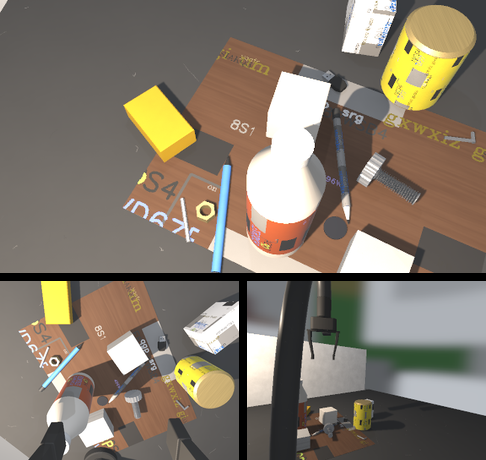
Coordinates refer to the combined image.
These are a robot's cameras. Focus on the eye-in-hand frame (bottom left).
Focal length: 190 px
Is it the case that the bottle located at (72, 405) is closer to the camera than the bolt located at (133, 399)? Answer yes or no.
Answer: Yes
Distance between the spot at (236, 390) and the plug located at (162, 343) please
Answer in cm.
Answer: About 22.8 centimeters
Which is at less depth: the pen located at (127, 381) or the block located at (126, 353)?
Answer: The block
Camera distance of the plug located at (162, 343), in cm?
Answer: About 39.2 centimeters
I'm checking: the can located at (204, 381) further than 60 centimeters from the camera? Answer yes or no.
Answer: No
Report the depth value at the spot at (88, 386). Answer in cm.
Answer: About 37.0 centimeters
